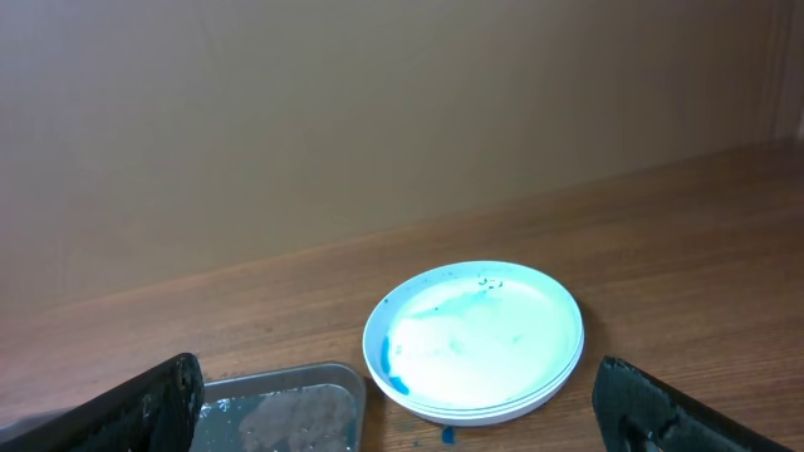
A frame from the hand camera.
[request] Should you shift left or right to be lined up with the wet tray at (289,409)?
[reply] left
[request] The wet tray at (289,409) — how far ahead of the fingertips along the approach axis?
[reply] 7.0 inches
